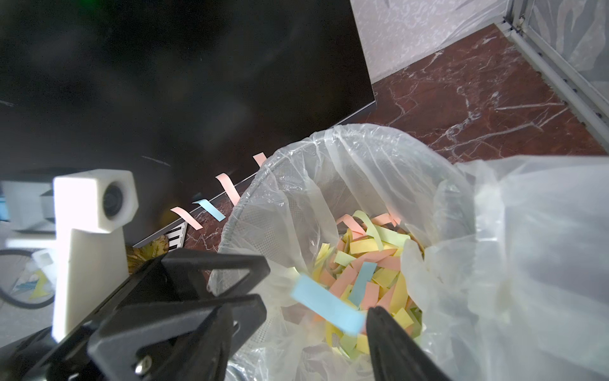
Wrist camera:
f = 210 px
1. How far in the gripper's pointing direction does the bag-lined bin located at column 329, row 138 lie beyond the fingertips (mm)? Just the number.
160
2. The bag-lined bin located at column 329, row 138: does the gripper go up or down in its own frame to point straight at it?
up
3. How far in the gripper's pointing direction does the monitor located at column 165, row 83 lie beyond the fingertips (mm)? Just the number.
206
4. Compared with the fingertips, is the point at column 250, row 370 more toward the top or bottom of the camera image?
bottom
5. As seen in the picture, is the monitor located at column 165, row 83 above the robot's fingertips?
yes
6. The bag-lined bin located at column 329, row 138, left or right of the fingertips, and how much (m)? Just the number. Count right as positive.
+0.031
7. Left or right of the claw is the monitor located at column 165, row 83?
left
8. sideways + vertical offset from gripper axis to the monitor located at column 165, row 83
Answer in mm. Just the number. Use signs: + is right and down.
(-153, -82)
